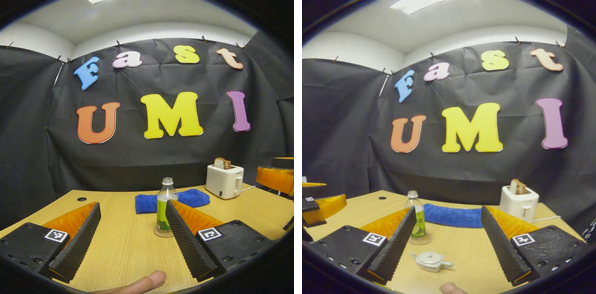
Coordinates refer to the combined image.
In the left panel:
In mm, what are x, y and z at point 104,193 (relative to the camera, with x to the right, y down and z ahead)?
(-243, 305, 685)

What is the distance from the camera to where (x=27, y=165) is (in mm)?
551

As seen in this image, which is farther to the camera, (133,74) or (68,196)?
(133,74)

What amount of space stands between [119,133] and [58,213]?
1.861 ft

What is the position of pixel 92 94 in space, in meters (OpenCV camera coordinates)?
(-0.364, -0.419, 0.774)

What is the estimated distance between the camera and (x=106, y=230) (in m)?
0.32

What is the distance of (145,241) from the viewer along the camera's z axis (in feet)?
0.88

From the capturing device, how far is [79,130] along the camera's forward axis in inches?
29.51

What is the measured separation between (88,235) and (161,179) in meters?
0.65

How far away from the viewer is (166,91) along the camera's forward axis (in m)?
0.71

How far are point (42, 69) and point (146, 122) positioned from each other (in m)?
1.04

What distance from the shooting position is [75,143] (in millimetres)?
741

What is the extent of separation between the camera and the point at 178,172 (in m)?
0.70

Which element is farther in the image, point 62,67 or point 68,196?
point 62,67

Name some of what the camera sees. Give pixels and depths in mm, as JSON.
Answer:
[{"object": "coaster", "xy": [161, 233], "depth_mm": 296}]

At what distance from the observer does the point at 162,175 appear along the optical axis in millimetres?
701

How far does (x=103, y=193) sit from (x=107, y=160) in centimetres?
22.6
